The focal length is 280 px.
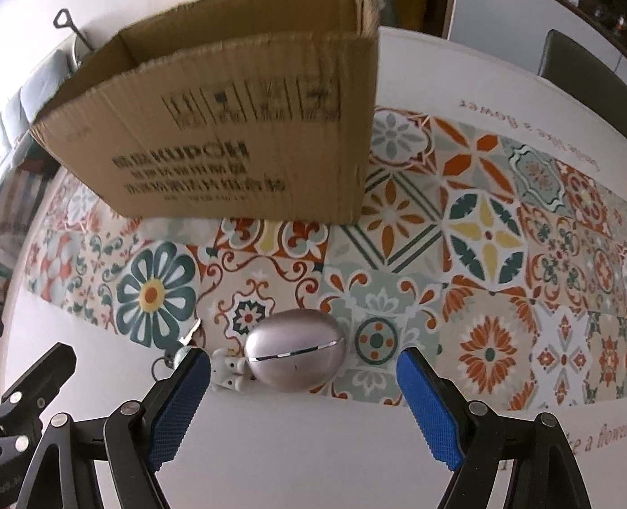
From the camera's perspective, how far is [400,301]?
0.19 metres

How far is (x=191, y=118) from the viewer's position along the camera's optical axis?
0.12 m

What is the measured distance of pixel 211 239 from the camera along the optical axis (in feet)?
0.72

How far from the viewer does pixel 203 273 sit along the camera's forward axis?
20.7 cm

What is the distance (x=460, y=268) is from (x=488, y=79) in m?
0.36

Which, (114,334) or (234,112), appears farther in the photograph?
(114,334)

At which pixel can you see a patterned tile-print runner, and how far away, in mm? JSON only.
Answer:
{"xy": [501, 247], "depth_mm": 198}

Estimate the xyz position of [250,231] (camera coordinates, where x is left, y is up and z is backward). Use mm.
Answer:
(50, 19, -219)

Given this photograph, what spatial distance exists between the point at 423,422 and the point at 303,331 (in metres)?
0.09

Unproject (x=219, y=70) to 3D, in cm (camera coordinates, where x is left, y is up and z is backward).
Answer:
(3.7, 7.6, -9.0)

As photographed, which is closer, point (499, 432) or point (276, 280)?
point (499, 432)

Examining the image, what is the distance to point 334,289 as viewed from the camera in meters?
0.20

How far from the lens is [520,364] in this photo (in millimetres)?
159

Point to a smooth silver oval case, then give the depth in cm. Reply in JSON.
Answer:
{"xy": [296, 351], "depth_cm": 15.3}

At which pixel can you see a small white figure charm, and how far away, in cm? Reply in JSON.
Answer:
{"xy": [229, 373], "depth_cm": 15.5}

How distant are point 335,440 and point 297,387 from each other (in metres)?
0.05

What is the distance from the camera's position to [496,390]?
0.15 m

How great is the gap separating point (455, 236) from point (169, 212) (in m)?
0.24

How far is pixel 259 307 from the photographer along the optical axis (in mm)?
193

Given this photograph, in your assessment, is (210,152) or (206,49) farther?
(210,152)
